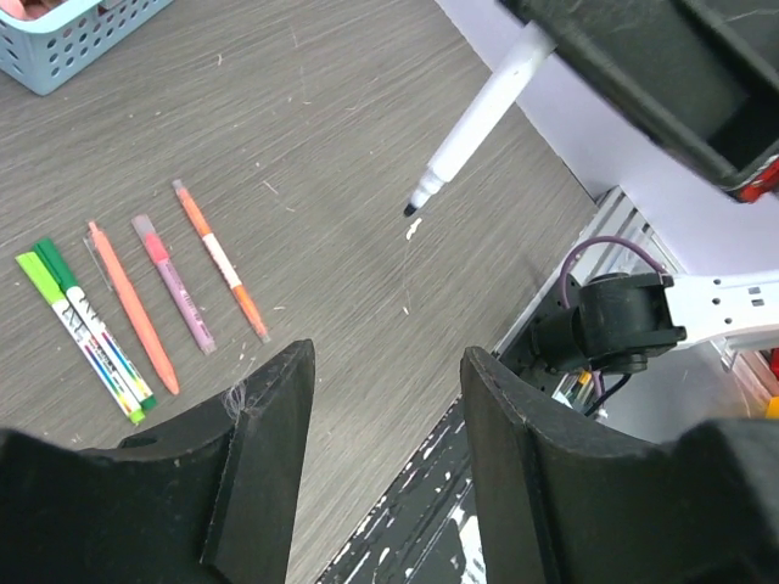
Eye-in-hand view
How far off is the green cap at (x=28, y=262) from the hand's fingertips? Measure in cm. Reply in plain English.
The green cap at (x=28, y=262) sits 30.2 cm from the gripper's fingertips.
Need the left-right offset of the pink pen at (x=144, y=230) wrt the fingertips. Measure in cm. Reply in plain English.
Lining my fingers up with the pink pen at (x=144, y=230) takes a sideways move of 18.8 cm to the left.
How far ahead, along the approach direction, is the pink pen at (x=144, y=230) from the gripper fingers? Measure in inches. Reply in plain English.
Along where the gripper points, the separation between its tips and the pink pen at (x=144, y=230) is 7.4 in.
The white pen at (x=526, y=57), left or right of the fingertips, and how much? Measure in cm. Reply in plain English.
The lateral move that lines the hand up with the white pen at (x=526, y=57) is 3.8 cm to the right.
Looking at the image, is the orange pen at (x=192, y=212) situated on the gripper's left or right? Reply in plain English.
Compared with the jaws, the orange pen at (x=192, y=212) is off to the left.
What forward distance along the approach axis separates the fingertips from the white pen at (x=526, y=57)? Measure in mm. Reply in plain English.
The gripper's remaining advance to be level with the white pen at (x=526, y=57) is 44 mm.
